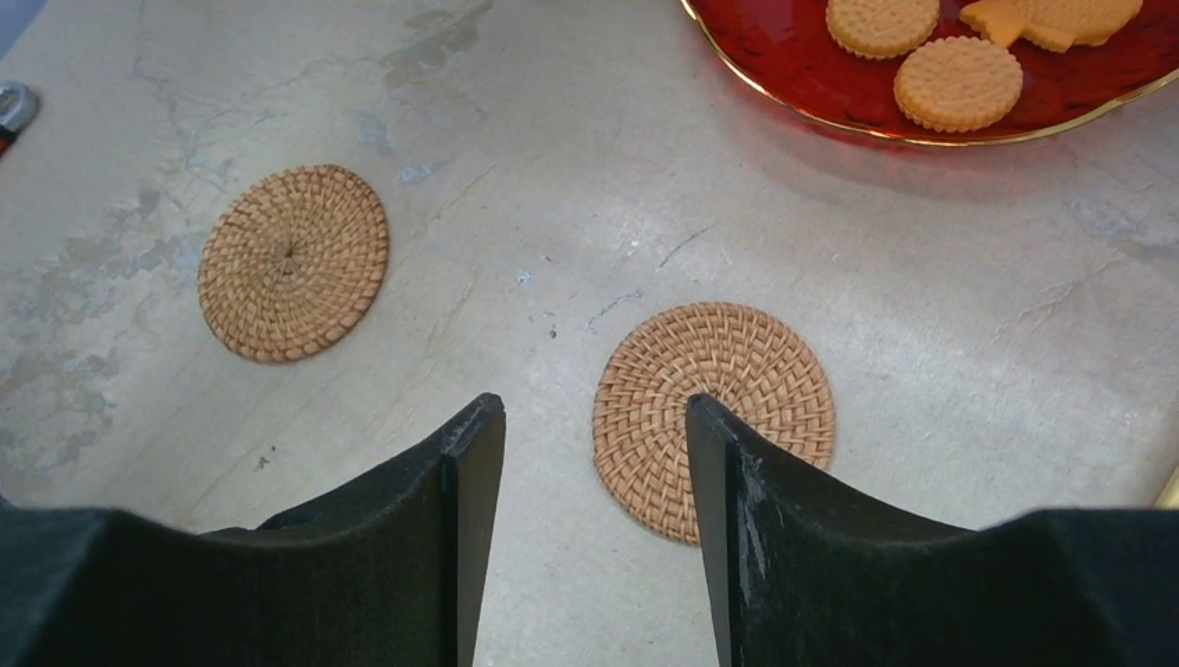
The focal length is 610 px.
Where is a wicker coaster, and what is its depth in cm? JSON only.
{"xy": [713, 348], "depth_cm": 25.5}
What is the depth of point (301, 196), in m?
0.32
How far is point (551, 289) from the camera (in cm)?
27.9
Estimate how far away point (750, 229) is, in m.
0.27
